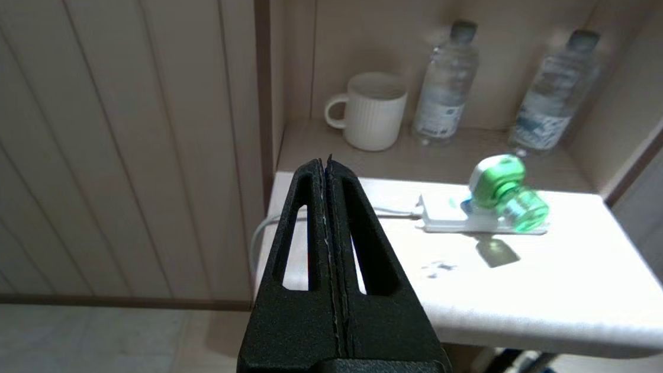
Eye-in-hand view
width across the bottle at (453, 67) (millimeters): 65
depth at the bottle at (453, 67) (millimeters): 534
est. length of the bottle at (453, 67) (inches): 7.2
